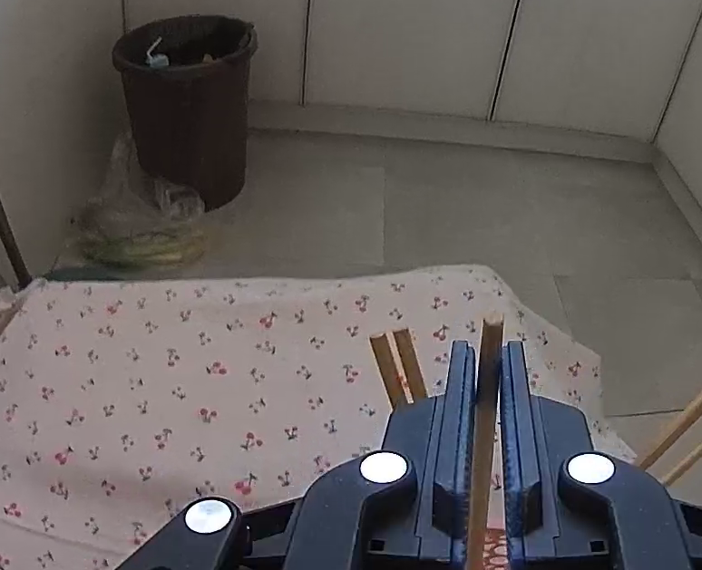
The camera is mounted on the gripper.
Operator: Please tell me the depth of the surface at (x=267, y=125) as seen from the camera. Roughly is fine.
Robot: Somewhere near 118 cm.
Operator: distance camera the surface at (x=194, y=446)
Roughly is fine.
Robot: The depth is 40 cm.
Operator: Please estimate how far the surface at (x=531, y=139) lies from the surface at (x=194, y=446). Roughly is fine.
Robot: 103 cm
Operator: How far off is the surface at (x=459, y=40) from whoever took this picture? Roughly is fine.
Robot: The depth is 101 cm.
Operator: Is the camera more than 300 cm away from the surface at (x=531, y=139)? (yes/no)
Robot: No
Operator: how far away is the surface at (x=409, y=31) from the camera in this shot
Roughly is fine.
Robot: Roughly 100 cm from the viewpoint.
